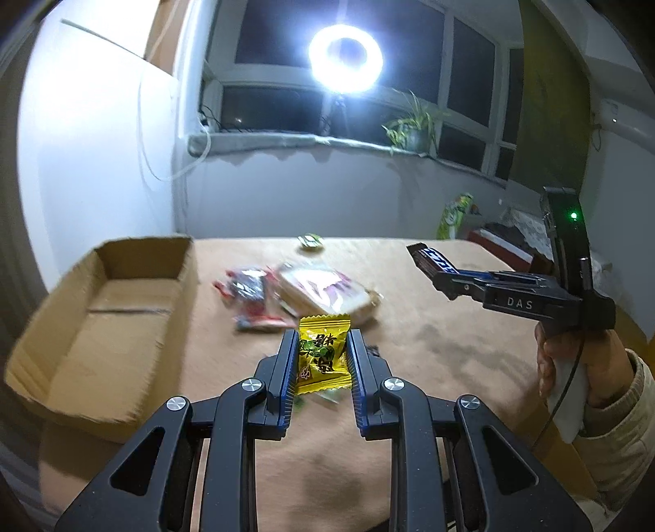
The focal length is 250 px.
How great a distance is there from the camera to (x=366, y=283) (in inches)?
14.89

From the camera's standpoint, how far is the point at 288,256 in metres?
0.419

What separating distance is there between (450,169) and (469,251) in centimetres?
62.0

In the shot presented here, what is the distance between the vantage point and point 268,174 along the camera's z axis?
0.788 metres

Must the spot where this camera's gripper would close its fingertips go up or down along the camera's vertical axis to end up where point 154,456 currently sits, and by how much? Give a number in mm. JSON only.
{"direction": "down", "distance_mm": 18}

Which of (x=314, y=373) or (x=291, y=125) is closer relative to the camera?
(x=314, y=373)

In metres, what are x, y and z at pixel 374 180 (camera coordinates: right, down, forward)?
(0.195, -0.352, 0.901)

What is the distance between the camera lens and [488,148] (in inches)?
70.14

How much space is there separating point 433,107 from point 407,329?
195.1 cm

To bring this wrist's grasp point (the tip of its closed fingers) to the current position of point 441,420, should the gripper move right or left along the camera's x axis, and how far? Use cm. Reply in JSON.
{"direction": "right", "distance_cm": 3.7}

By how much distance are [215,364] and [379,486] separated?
179 millimetres

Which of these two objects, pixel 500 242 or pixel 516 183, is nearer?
pixel 500 242

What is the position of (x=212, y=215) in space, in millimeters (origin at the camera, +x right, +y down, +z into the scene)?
(-384, -201, 799)

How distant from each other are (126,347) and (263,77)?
1.575 metres

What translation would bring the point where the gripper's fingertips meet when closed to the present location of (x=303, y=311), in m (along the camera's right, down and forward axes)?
(-0.022, 0.008, 0.149)

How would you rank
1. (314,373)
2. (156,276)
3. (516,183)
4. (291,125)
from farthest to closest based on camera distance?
(291,125) > (516,183) > (156,276) > (314,373)

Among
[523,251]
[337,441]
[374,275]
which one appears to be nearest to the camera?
[337,441]

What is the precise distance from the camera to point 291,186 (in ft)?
2.717

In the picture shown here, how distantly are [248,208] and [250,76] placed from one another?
1.007 meters

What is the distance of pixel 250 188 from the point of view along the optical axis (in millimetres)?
793

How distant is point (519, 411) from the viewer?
7.18 inches

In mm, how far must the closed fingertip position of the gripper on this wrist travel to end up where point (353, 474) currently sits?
116

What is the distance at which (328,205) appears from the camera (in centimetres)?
89.8

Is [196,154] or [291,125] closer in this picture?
[196,154]

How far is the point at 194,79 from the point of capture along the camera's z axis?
0.653 m

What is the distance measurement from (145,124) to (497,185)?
1516mm

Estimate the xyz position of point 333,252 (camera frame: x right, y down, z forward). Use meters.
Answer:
(0.018, -0.037, 0.454)
